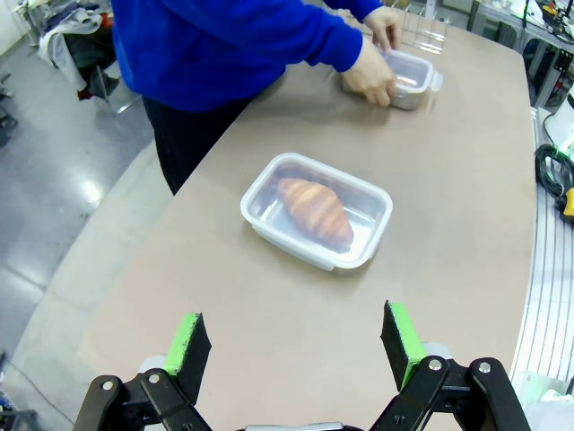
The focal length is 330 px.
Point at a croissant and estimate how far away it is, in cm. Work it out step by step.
Position in the image: (314, 206)
Edges: (296, 179), (340, 248)
Span in the image = √((340 - 296)² + (248 - 179)²) = 82 px
True span ≈ 12.1 cm
Depth = focal length · true span / span in the image = 330 · 12.1 / 82 = 48.7 cm
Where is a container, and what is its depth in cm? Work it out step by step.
Position in the image: (368, 206)
Edges: (252, 184), (380, 241)
Span in the image = √((380 - 252)² + (241 - 184)²) = 140 px
True span ≈ 19.9 cm
Depth = focal length · true span / span in the image = 330 · 19.9 / 140 = 46.9 cm
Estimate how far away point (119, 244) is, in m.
1.556
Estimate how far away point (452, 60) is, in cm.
69.9
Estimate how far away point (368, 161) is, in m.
0.545
